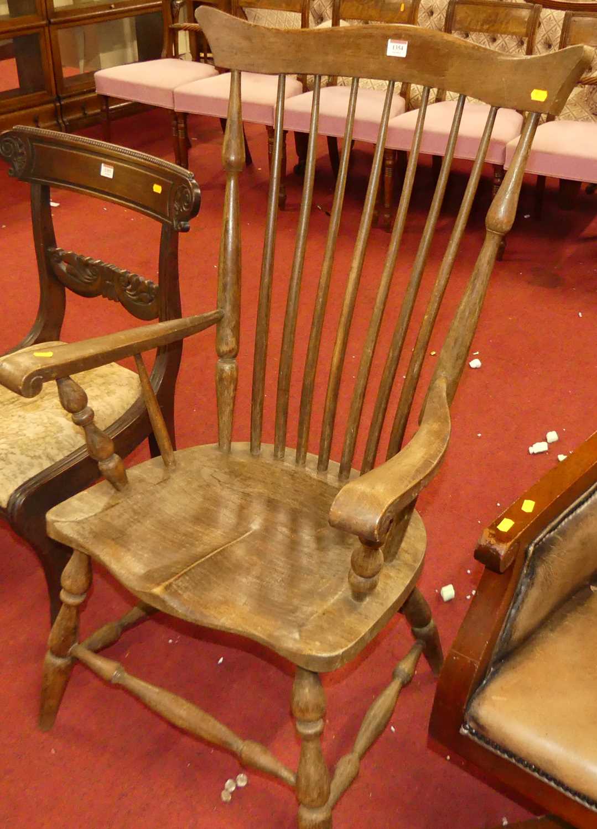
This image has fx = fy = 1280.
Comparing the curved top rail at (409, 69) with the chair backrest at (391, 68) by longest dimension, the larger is the chair backrest.
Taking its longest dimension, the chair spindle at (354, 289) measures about 2.0 feet.
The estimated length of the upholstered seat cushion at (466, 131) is 1.2 feet.
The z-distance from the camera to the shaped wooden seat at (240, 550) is 6.1 feet.
